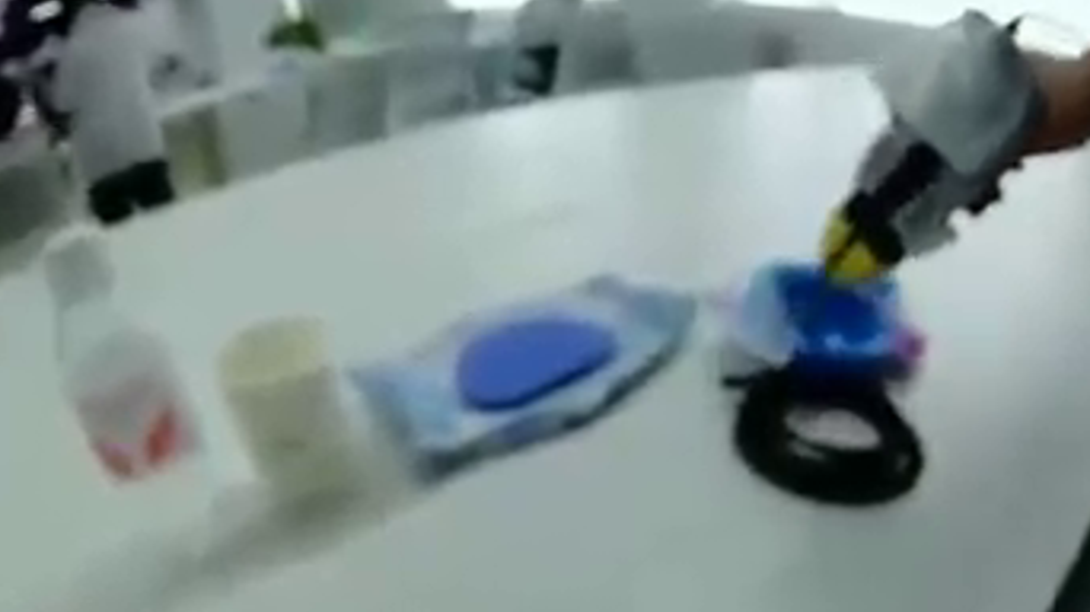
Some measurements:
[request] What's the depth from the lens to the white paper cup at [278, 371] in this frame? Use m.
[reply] 0.32 m
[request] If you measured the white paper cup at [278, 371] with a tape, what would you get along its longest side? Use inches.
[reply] 4 in
